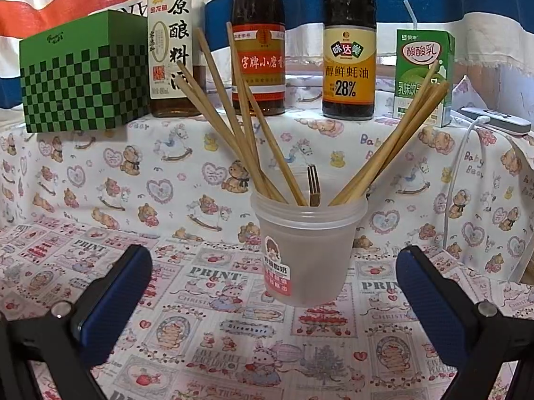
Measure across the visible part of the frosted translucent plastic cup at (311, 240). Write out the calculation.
Real size ≈ 7.7 cm
Opposite edges: (261, 249), (355, 233)
Size in the image = √((355 − 261)² + (249 − 233)²) = 95 px
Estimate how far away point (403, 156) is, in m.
0.283
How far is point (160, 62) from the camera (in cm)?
30.4
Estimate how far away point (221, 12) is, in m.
0.310
